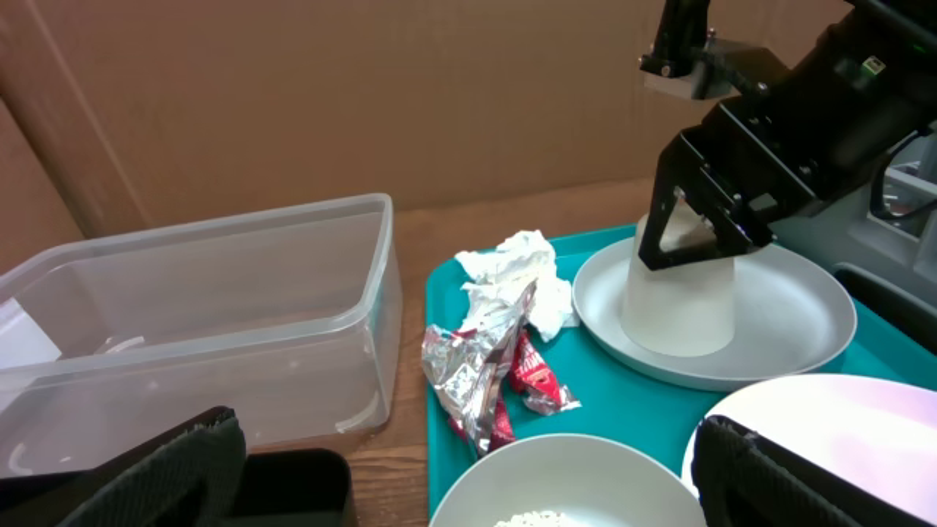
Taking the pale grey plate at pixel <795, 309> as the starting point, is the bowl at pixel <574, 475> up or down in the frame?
down
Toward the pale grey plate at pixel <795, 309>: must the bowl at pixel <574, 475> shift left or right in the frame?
right
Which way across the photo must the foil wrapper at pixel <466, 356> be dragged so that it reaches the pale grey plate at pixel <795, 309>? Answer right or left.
right
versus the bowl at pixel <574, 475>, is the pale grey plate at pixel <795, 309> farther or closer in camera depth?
farther
